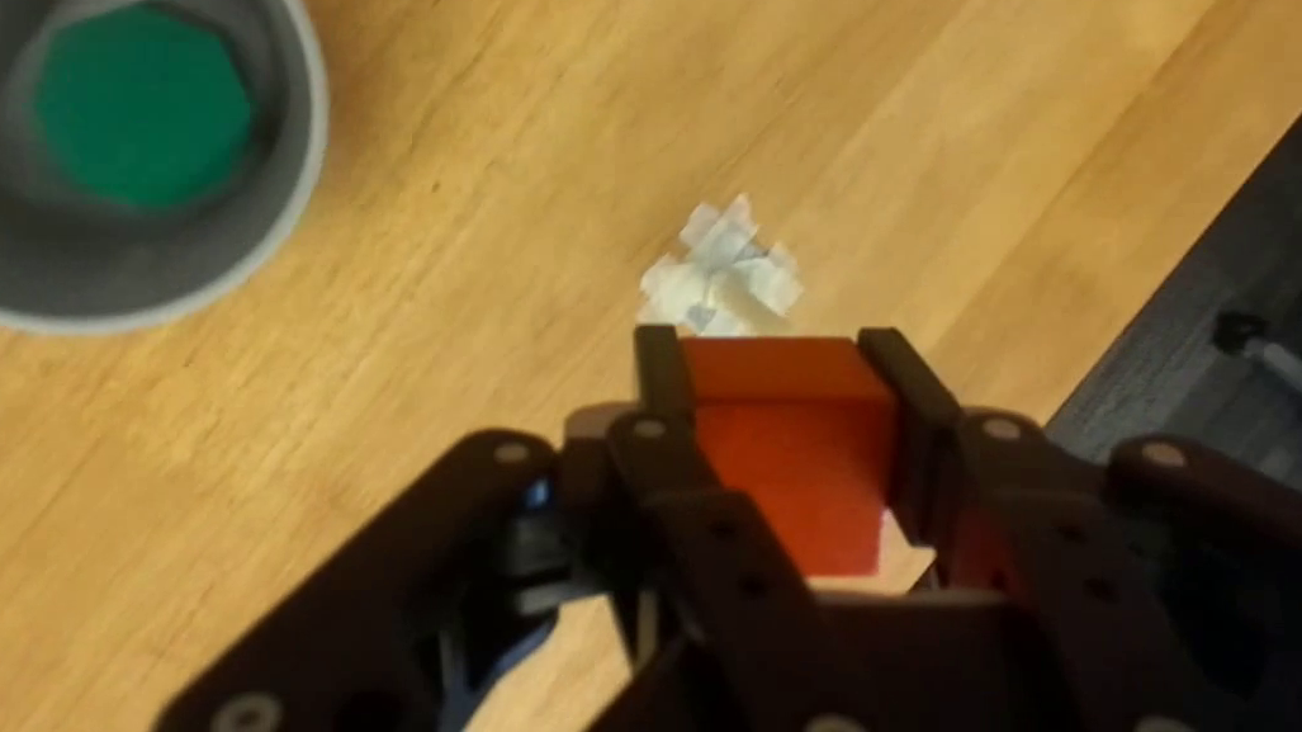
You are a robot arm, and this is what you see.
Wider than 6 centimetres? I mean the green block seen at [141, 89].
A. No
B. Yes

A

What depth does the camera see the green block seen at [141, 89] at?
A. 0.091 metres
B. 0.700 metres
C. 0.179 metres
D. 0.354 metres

C

